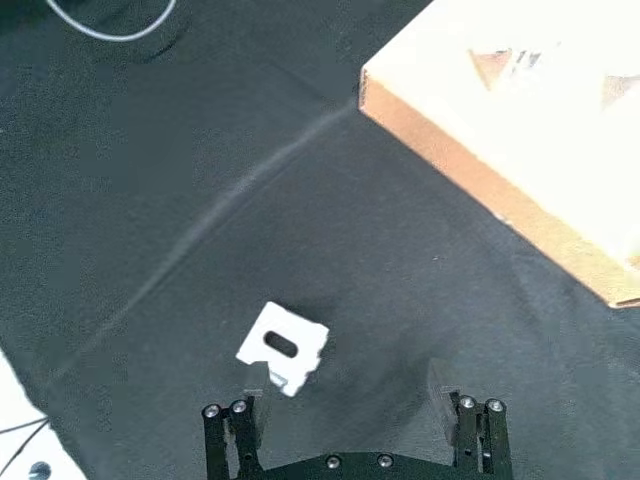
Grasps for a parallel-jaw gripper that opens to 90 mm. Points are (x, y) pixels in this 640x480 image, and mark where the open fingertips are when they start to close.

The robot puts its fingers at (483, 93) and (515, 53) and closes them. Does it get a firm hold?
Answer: Yes

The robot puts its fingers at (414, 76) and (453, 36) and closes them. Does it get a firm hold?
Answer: No

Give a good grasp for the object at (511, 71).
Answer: [[464, 84], [554, 56]]

